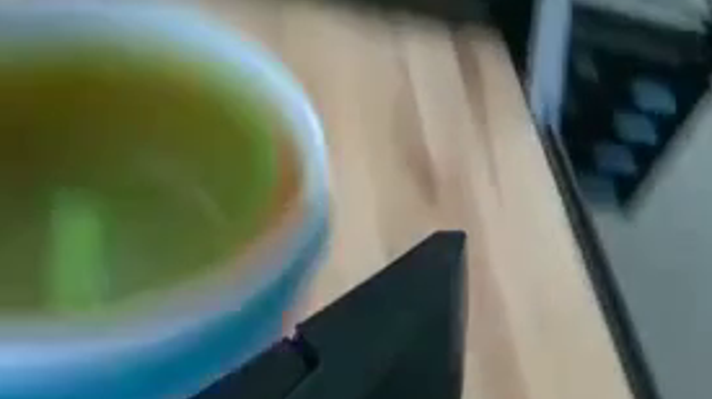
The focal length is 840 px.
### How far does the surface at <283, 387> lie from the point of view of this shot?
I'd say 2.8 in.

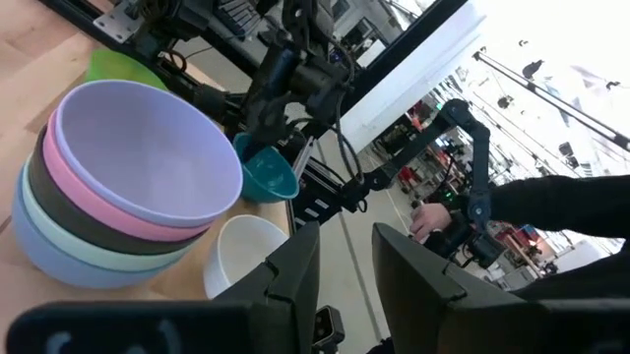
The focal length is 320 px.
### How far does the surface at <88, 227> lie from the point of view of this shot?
I'd say 8.7 in.

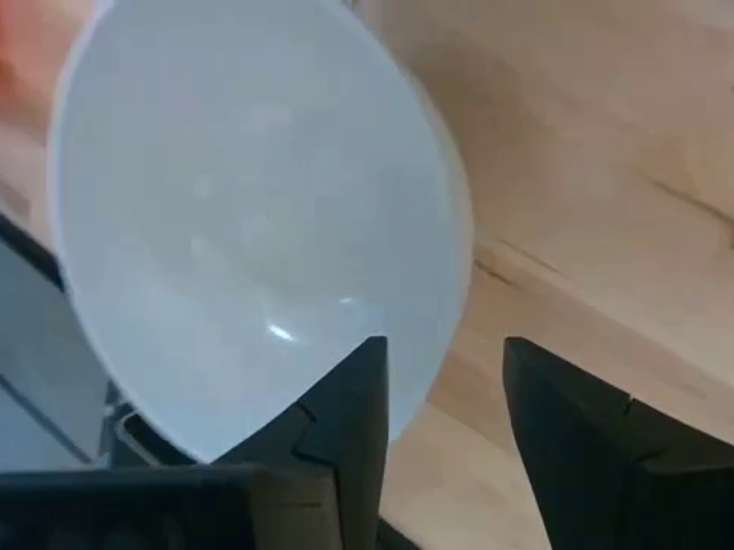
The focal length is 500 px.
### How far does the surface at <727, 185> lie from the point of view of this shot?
I'd say 5.4 in.

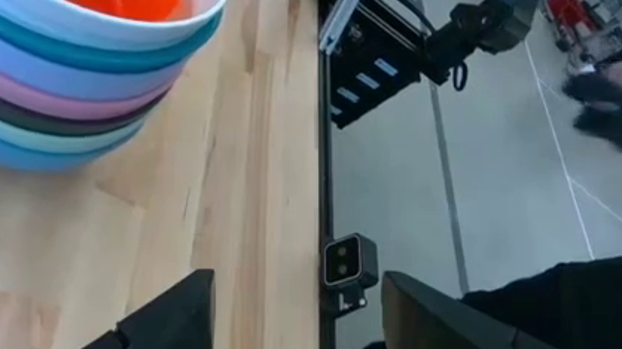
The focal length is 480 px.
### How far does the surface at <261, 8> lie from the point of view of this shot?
I'd say 23.4 in.

